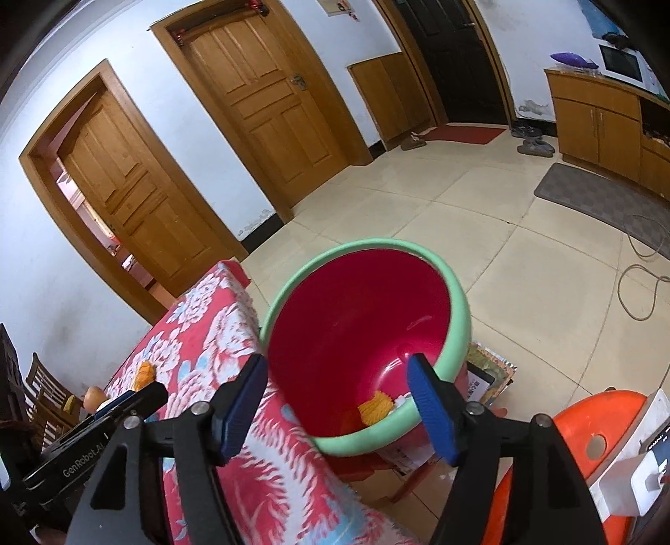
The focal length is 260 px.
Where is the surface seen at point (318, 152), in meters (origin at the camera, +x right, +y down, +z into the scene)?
(-0.155, -1.221, 2.035)

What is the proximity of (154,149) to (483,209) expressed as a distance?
1980 mm

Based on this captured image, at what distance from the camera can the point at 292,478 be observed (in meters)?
0.145

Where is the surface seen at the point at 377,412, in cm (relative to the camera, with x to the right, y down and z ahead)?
(6.6, 19.2, 37.4)

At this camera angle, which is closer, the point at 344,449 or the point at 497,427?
the point at 497,427

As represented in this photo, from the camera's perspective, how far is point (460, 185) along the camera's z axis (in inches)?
48.56

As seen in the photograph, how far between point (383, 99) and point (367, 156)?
58.5 centimetres

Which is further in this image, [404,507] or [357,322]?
[404,507]

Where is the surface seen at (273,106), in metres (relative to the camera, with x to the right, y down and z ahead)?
(-0.502, -1.490, 1.638)

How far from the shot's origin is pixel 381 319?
1.337 feet

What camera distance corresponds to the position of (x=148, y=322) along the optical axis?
1621 millimetres

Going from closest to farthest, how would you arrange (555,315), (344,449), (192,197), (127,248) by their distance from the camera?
(344,449)
(555,315)
(192,197)
(127,248)

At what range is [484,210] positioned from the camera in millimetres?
1022

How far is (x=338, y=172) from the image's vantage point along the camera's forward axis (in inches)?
87.12

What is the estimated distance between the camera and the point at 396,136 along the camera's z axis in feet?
6.700

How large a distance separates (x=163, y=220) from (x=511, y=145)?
2.684 metres

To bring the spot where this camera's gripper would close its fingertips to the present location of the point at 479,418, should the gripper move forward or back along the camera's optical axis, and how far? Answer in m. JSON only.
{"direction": "back", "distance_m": 0.062}

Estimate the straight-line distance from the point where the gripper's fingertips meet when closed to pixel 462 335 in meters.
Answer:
0.104

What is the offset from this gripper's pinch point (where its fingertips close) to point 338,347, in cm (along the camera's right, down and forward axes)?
(0.3, 5.4, 28.1)

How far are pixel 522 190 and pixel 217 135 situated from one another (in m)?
1.874

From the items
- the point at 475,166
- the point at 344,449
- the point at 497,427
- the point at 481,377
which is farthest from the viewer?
the point at 475,166

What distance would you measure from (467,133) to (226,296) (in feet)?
7.551

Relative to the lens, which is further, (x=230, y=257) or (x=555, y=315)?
(x=230, y=257)

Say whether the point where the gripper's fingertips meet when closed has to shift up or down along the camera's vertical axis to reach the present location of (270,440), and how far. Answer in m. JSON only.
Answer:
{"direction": "down", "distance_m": 0.082}

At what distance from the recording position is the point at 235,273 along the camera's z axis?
0.506 metres

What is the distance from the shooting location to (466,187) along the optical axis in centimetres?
120.0

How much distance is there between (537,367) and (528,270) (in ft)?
1.201
